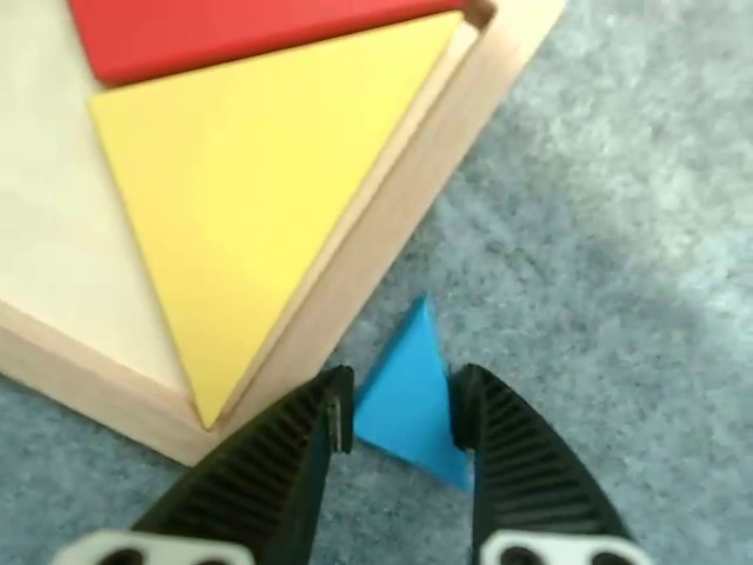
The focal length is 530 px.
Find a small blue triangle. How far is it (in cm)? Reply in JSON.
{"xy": [404, 399], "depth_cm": 11.8}
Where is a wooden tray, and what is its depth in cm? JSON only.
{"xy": [85, 340], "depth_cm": 11.4}
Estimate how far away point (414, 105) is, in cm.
10.1
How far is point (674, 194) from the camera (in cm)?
11.5
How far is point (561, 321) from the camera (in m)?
0.122
